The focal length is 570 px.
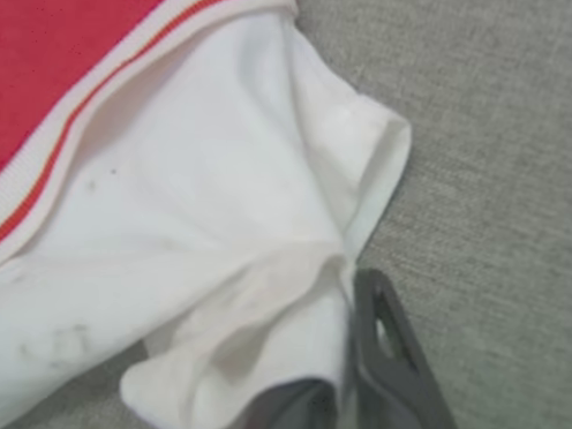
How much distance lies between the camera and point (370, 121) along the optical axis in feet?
0.435

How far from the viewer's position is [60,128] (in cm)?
14.2

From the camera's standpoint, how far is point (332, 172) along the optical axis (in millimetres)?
131

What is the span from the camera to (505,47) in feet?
0.477

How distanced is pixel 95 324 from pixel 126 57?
6.7 centimetres

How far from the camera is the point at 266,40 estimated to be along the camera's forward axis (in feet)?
0.457

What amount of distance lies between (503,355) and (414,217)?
38 mm

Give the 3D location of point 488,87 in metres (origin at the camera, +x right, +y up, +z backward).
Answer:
(0.052, 0.033, -0.142)

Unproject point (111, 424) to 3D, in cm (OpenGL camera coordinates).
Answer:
(-3.9, -4.7, -12.6)

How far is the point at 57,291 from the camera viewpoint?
0.123 m

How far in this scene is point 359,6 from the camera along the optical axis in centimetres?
15.3

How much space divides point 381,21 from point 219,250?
0.077m

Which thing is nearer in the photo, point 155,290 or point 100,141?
point 155,290

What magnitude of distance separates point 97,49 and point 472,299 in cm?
11.1

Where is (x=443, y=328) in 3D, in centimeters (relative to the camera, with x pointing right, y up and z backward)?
(3.5, -2.5, -12.3)

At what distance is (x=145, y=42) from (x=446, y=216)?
0.278ft

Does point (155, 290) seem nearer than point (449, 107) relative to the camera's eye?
Yes

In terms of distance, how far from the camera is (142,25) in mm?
147

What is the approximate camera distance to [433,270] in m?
0.127

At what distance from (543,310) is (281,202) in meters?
0.064
